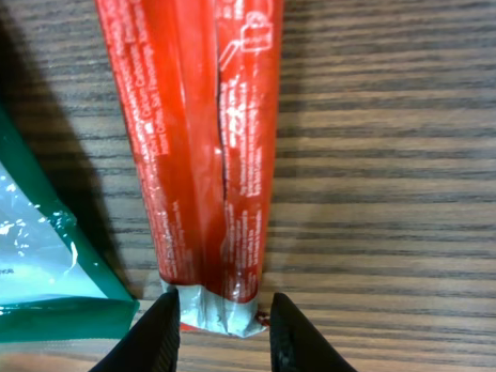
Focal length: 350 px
- what in-plane offset gets the end effector aligned with the long red foil stick packet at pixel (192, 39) in the wrist cam view
I need it in meters.
- left: 0.005m, then up: 0.069m
- How far from the camera would you say the long red foil stick packet is (meters)?
- 0.058m
